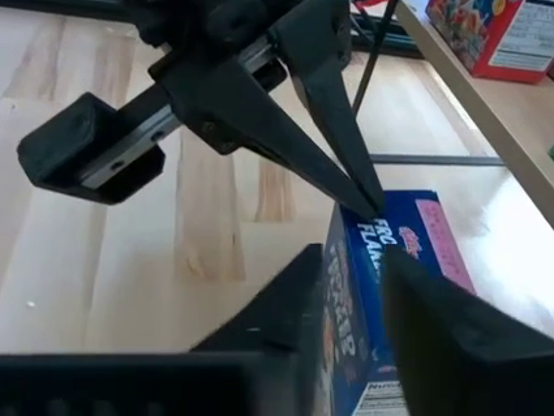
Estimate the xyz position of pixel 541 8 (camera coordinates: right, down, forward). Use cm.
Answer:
(11.9, -9.0, 17.9)

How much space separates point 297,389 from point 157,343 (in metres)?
0.198

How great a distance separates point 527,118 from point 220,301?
19.4cm

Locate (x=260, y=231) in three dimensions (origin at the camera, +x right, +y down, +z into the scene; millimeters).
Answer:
(-11, 16, 306)

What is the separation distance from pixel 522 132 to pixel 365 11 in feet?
1.344

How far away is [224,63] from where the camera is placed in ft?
0.482

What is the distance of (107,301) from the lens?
0.254m

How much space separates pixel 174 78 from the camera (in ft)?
0.509

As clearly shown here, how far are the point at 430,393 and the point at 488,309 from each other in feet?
0.057

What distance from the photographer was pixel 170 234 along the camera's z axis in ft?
0.960

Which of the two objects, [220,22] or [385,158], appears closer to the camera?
[220,22]

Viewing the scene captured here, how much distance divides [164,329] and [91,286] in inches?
2.00

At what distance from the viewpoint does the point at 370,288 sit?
0.512 ft

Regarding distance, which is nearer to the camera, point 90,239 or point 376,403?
point 376,403

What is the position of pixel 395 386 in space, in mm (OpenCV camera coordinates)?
(43, 65, 153)

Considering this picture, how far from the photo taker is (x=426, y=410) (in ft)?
0.239

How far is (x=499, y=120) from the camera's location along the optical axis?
0.590 ft

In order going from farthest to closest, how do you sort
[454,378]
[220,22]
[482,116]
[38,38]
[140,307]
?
[38,38] > [140,307] > [482,116] > [220,22] > [454,378]

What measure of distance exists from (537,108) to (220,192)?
21.6cm

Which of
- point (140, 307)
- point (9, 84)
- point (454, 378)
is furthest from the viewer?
point (9, 84)

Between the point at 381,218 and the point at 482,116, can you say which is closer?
the point at 381,218

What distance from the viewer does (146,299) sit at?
0.848 ft

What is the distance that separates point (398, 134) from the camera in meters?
0.415
